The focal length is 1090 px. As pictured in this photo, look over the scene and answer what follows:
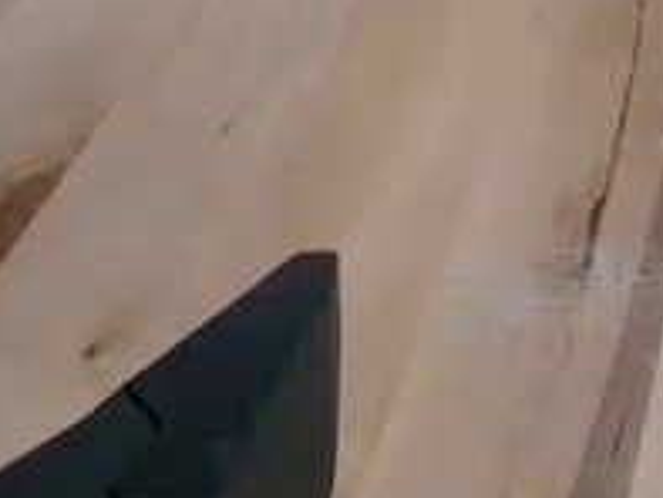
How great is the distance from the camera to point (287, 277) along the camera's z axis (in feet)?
0.33

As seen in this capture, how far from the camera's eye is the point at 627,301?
210 mm

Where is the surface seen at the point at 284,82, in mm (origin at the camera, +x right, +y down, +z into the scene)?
(-11, -40, 256)

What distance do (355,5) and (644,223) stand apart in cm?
9.6

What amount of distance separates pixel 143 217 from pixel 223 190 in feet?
0.06

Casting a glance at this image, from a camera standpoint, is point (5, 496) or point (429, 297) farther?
point (429, 297)

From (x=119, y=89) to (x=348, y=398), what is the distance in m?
0.10

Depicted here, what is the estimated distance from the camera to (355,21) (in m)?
0.27

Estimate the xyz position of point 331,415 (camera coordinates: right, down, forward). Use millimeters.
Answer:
(0, 14, 96)

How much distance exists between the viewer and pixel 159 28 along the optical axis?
0.895 ft

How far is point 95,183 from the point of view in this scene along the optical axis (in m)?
0.24

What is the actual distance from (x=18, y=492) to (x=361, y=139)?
0.18 m

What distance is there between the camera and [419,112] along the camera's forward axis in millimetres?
247

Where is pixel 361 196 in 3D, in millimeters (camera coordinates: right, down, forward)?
(7, -11, 233)

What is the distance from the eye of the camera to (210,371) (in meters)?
0.08

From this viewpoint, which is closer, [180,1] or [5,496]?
[5,496]

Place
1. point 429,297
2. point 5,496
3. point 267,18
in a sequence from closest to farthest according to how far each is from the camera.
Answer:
point 5,496, point 429,297, point 267,18

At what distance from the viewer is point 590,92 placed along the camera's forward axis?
24.5cm

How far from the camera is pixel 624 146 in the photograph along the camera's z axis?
0.768 ft

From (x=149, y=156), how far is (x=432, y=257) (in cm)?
6.9

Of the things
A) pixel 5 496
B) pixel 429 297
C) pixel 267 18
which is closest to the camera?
pixel 5 496

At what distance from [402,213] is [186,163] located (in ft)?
0.17
